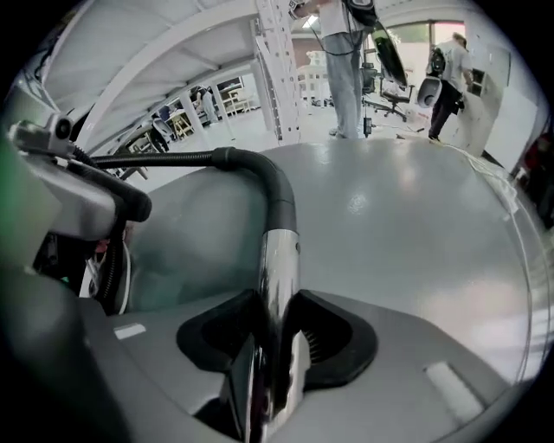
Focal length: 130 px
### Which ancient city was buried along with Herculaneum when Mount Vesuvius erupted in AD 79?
Pompeii was buried by that eruption.

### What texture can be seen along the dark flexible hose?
The hose has a ribbed texture.

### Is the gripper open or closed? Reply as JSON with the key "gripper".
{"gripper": "closed"}

### please estimate depth for the point at column 209, row 292
Measure in centimeters. Format: JSON
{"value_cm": 13.9}

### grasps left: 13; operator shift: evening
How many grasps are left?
13 grasps

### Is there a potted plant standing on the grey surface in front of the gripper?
No, there is no potted plant on the grey surface.

### Which has more distance from the camera: the chrome wand seen at column 279, row 260 or the hose seen at column 279, row 192? Format: JSON
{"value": "hose"}

